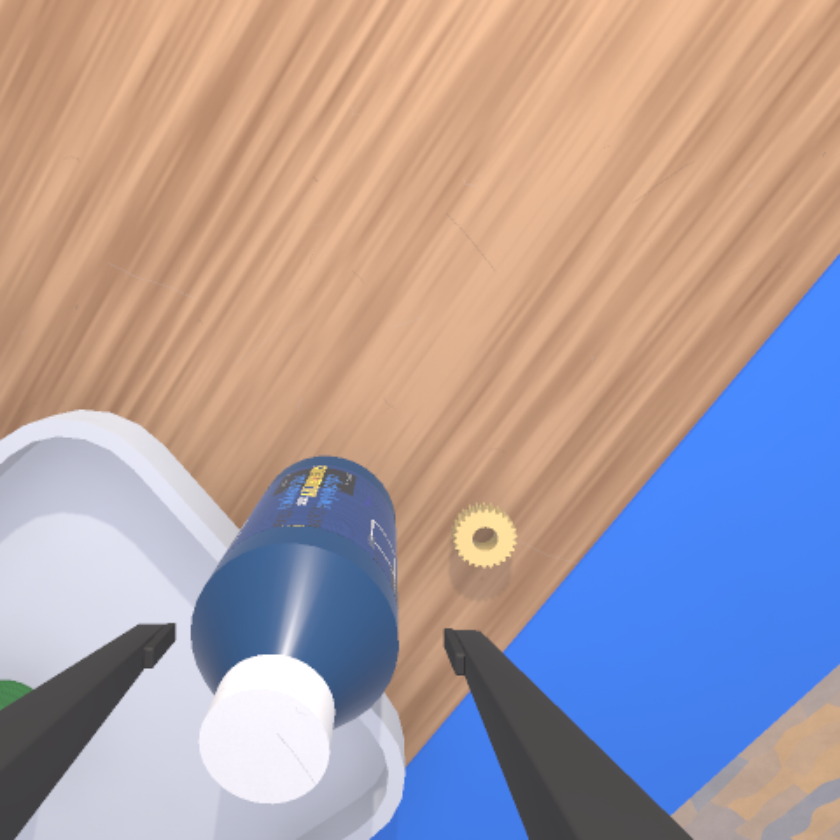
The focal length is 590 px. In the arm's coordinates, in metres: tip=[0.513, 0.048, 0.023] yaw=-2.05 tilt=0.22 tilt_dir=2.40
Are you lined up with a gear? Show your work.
Gear: pixel (487, 548)
Where the gripper would land: (311, 628)
Offset right in the image ≈ 0.064 m
Offset up in the image ≈ -0.023 m, ignoring height (the point only appears above the landing spot because of the viewpoint)
Image right, in the arm's axes = (cos(yaw), sin(yaw)) = (cos(-2.05), sin(-2.05)) = (-0.461, -0.887)
Image up, in the arm's axes = (-sin(yaw), cos(yaw)) = (0.887, -0.461)
Move = offset right × image right + offset up × image up = 0.064 × (-0.461, -0.887) + (-0.023) × (0.887, -0.461) = (-0.050, -0.046) m
New position = tip + move = (0.513, 0.048) + (-0.050, -0.046) = (0.463, 0.002) m
Distance to move = √((-0.050)² + (-0.046)²) = 0.068 m
Lined up (within 0.02 m)? 0.068 ≥ 0.02, so no
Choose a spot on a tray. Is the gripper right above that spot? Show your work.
Tray: pixel (32, 611)
Where the gripper would land: (311, 628)
Offset right in the image ≈ -0.150 m
Offset up in the image ≈ -0.067 m, ignoring height (the point only appears above the landing spot because of the viewpoint)
Image right, in the arm's axes = (cos(yaw), sin(yaw)) = (cos(-2.05), sin(-2.05)) = (-0.461, -0.887)
Image up, in the arm's axes = (-sin(yaw), cos(yaw)) = (0.887, -0.461)
Move = offset right × image right + offset up × image up = -0.150 × (-0.461, -0.887) + (-0.067) × (0.887, -0.461) = (0.010, 0.164) m
New position = tip + move = (0.513, 0.048) + (0.010, 0.164) = (0.523, 0.212) m
Distance to move = √(0.010² + 0.164²) = 0.164 m
Lined up (within 0.02 m)? 0.164 ≥ 0.02, so no
